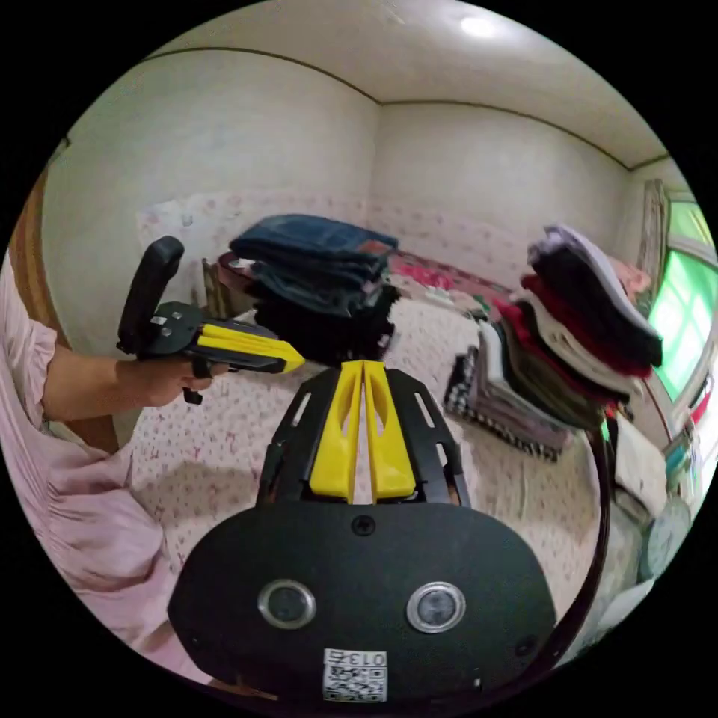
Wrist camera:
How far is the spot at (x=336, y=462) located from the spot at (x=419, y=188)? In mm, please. 2565 millimeters
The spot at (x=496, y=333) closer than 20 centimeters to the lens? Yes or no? no
